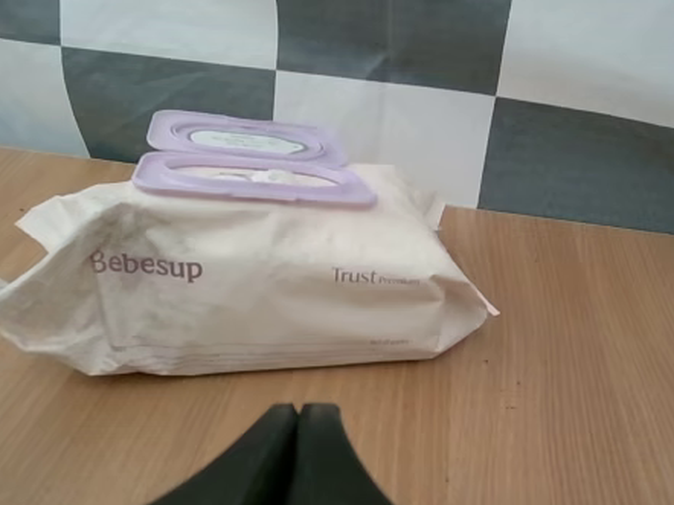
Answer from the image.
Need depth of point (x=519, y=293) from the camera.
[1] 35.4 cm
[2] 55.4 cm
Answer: 1
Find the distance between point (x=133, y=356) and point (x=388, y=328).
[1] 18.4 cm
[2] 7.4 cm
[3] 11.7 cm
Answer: 3
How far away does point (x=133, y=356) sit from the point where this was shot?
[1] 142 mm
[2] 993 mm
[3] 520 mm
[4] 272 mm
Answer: 4
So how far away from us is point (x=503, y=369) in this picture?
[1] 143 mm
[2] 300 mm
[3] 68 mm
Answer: 2
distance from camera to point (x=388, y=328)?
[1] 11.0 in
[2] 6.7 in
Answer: 1
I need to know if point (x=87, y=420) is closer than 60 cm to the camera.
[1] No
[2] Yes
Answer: 2
